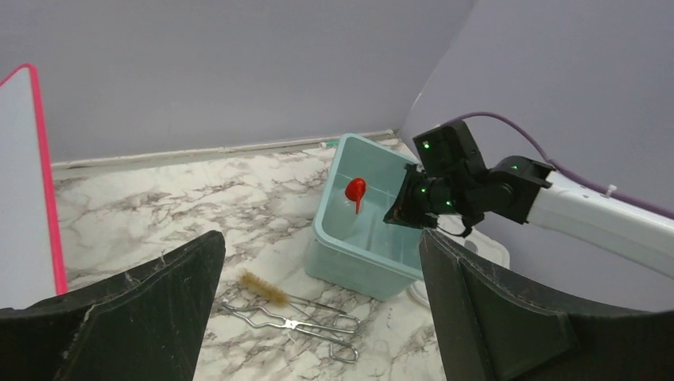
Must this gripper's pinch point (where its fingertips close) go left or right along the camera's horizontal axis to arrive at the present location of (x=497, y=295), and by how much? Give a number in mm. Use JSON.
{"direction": "right", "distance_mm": 44}

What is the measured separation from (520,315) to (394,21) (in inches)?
30.59

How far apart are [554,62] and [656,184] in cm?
30.2

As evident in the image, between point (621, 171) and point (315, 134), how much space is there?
665 mm

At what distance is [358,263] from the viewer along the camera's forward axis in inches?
21.84

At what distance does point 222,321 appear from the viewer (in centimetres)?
52.2

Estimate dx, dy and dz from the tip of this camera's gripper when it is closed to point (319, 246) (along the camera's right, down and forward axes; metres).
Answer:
(-0.025, 0.063, 0.395)

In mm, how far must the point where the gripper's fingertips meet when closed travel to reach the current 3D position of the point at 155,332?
74

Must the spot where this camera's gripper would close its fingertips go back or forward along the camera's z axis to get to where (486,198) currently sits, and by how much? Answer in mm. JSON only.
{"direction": "forward", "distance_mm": 268}

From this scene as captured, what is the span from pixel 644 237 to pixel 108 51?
713 millimetres

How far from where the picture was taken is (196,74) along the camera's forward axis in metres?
0.601

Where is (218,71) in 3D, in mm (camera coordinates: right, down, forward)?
(-220, -222, 619)

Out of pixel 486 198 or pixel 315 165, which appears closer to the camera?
pixel 486 198

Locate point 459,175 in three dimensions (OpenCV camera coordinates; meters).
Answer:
(0.155, -0.025, 0.448)

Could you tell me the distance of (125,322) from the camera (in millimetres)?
78

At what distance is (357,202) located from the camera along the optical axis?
2.027 ft

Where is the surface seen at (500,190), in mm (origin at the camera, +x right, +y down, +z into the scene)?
(188, -4, 401)

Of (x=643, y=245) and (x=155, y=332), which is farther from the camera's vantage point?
(x=643, y=245)

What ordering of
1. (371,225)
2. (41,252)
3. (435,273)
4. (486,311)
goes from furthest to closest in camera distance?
1. (371,225)
2. (41,252)
3. (435,273)
4. (486,311)

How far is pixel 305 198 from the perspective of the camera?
0.751m

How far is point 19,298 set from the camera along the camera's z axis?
0.271 m

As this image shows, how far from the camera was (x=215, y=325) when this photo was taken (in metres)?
0.515

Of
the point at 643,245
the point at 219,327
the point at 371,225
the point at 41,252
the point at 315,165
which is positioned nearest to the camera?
the point at 41,252

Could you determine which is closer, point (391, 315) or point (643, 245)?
point (643, 245)

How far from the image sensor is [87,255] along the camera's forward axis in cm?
51.4

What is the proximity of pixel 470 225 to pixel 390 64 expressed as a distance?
524mm

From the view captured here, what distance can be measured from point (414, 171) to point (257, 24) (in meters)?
0.365
